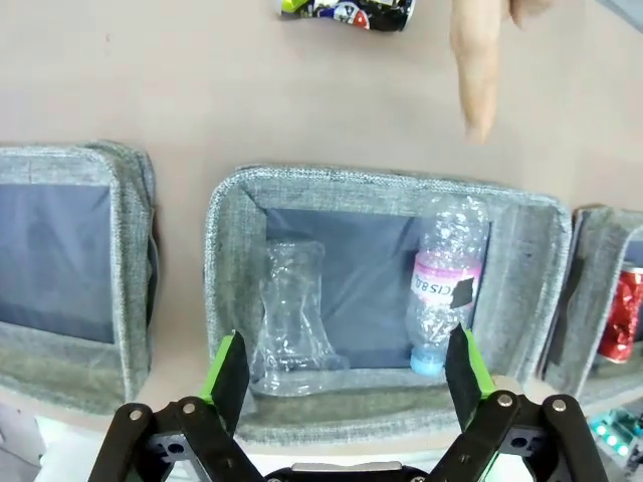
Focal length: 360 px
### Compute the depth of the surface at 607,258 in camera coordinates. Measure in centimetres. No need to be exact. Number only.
29

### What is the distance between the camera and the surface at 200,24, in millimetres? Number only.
263

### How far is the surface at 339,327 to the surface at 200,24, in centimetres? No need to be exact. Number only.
30

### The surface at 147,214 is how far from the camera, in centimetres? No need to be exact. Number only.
27

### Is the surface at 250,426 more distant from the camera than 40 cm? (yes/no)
no

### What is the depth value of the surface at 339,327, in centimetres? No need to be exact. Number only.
33

